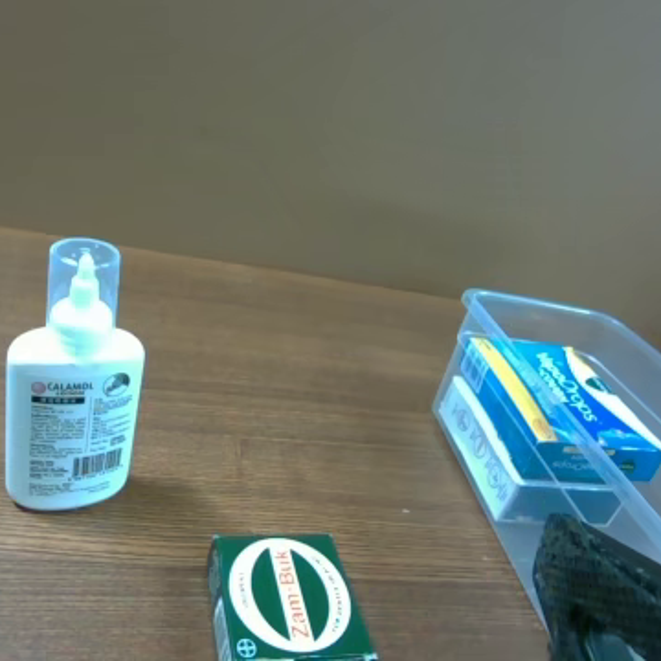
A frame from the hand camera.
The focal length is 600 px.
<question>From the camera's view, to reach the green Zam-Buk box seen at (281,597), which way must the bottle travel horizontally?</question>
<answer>right</answer>
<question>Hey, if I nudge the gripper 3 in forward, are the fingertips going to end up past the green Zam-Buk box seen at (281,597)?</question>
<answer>no</answer>
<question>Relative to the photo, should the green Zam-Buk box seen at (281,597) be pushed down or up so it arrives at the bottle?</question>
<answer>up</answer>
